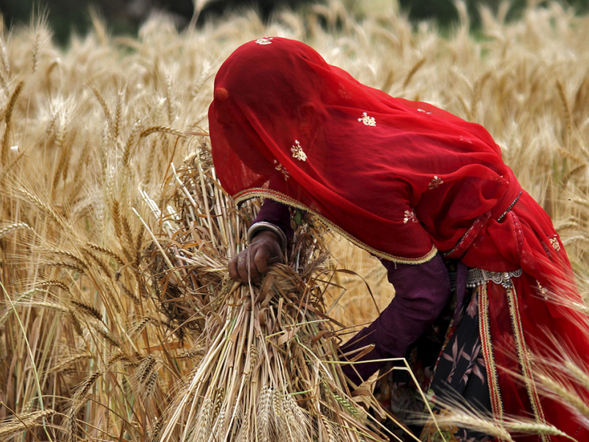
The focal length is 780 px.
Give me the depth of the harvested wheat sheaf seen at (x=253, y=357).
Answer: 1.68 m.
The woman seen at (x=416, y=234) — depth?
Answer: 1.65 m.
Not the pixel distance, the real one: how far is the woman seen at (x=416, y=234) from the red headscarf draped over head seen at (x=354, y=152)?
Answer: 0.22 m.
